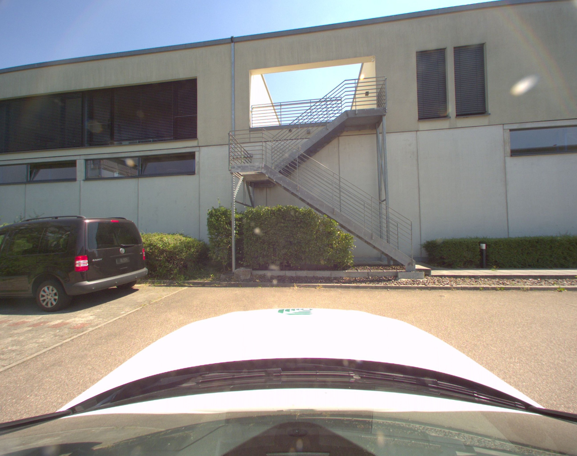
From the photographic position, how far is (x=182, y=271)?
673cm

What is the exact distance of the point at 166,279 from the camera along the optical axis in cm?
640

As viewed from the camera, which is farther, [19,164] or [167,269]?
[19,164]

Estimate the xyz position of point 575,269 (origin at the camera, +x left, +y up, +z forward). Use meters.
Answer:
(-7.74, -1.15, 5.91)

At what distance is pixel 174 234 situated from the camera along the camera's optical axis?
26.8ft

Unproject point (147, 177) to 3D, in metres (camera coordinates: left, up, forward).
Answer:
(6.28, 2.10, 9.35)

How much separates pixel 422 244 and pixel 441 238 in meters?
0.81

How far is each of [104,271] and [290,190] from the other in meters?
4.73

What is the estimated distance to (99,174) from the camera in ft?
34.2

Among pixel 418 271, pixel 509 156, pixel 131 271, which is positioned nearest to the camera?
pixel 131 271

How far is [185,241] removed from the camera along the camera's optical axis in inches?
269

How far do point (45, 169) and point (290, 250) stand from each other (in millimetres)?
13294

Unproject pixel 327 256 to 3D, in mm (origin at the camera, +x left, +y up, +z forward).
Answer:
(-990, -822, 6114)

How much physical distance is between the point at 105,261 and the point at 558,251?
11.8 metres

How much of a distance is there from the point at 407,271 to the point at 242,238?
4.97m

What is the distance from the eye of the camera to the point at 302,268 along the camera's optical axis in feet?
22.5

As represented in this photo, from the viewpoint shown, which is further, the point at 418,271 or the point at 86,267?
the point at 418,271

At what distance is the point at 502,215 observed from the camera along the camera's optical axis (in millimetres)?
7616

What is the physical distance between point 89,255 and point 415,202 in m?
9.49

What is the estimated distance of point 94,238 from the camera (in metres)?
4.38

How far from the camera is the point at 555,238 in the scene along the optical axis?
629cm

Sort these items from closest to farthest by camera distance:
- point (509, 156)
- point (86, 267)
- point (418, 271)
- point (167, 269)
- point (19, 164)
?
point (86, 267)
point (418, 271)
point (167, 269)
point (509, 156)
point (19, 164)
